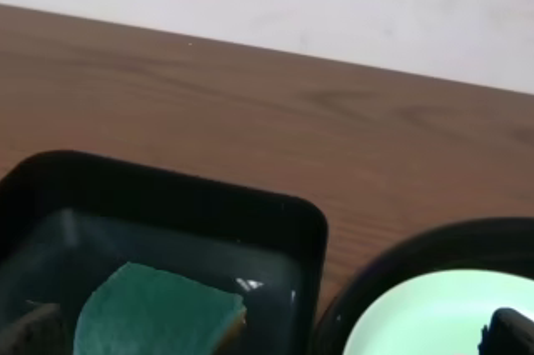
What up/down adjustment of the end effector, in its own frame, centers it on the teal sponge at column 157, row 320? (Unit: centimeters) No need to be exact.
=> down by 11
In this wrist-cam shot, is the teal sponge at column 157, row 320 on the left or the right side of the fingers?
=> left
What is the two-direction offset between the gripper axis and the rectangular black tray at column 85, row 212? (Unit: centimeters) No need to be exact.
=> left by 12, then down by 12
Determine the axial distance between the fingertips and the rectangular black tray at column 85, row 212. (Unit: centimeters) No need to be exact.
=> 22
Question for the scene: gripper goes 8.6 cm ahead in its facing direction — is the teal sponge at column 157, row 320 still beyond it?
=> yep
